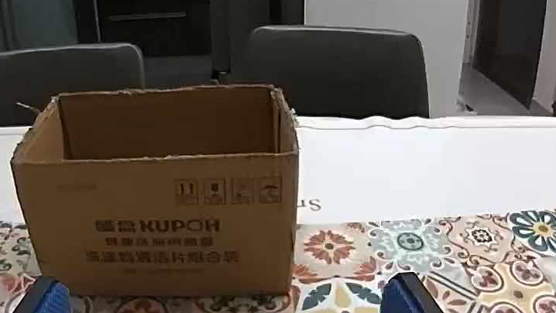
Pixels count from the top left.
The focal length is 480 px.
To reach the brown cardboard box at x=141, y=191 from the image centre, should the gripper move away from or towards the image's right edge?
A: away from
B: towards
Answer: A
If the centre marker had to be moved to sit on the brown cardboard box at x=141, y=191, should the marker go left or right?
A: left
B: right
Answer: A
